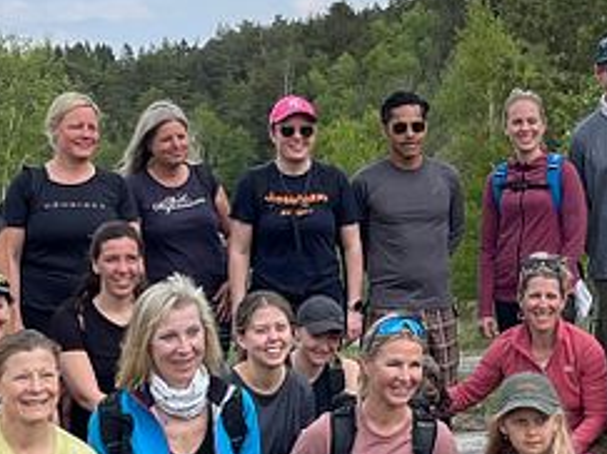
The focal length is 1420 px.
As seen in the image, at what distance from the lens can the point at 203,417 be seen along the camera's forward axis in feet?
18.9

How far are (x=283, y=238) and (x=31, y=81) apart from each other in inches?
1770

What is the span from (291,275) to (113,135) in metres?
70.2

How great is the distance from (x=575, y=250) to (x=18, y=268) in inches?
119

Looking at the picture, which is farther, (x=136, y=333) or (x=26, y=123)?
(x=26, y=123)

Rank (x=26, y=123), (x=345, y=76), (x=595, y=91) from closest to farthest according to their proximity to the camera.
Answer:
(x=595, y=91)
(x=26, y=123)
(x=345, y=76)

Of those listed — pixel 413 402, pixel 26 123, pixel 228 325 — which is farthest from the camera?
pixel 26 123

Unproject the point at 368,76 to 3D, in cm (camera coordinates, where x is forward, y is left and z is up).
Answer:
(7474, -343, 783)

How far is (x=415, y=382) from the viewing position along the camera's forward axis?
599cm

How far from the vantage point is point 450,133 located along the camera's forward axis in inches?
1553

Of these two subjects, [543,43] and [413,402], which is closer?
[413,402]

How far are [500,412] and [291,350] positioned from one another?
1237mm

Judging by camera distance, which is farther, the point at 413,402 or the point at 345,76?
the point at 345,76

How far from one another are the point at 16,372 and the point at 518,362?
2649 mm

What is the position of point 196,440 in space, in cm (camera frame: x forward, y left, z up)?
(574, 43, -86)

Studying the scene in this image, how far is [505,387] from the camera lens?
5940mm

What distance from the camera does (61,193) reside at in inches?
298

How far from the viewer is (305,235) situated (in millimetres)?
7961

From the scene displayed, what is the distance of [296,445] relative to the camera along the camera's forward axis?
6177 millimetres

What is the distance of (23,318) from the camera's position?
7.62m

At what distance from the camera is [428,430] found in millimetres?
6041

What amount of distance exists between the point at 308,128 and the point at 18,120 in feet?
141

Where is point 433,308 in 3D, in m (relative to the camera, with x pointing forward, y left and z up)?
(8.19, -0.75, -0.47)
